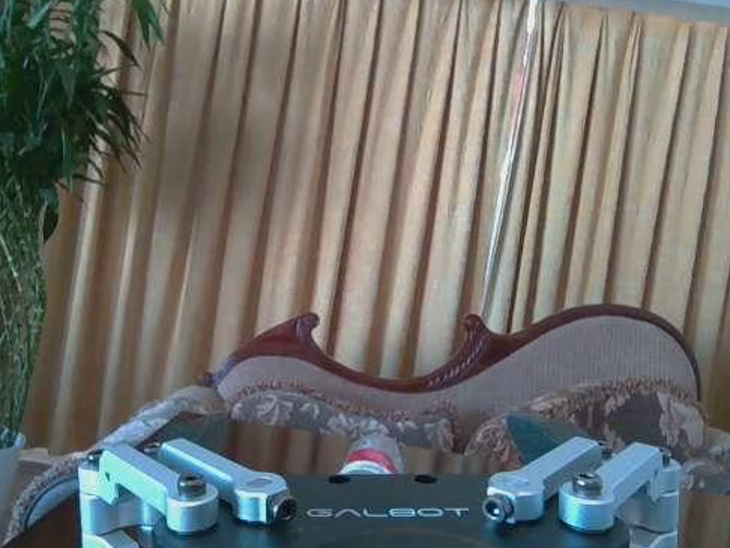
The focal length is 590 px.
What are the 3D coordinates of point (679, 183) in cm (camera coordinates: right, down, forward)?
(137.1, -39.2, 264.2)

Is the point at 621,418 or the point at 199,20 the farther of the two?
the point at 199,20

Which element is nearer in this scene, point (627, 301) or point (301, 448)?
point (301, 448)

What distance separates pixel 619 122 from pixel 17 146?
2367 mm

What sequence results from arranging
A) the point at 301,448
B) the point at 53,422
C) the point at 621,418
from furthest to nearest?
the point at 53,422
the point at 621,418
the point at 301,448

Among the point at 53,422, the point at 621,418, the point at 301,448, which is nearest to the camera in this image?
the point at 301,448

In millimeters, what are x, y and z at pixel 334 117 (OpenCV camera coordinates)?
(-136, -674, 2569)

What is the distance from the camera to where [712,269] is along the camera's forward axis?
2.639 metres

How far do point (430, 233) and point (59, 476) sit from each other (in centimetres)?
180.8

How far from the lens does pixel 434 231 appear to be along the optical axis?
2575 millimetres

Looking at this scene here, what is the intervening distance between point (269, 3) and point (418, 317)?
1504 millimetres

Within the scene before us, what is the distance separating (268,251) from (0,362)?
1109 millimetres

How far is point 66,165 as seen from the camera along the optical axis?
1.767 metres

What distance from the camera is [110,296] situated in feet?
8.279

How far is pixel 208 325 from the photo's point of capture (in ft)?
8.415

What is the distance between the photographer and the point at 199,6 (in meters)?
2.544

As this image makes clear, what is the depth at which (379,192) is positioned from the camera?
2.561m

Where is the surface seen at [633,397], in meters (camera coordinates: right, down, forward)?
(0.796, 0.368, 1.783)

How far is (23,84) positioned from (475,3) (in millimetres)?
1826

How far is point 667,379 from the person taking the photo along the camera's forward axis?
184.6 centimetres

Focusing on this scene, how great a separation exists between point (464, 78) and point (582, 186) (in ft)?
2.281

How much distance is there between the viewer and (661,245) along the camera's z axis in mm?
2642

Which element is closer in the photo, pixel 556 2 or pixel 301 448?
pixel 301 448
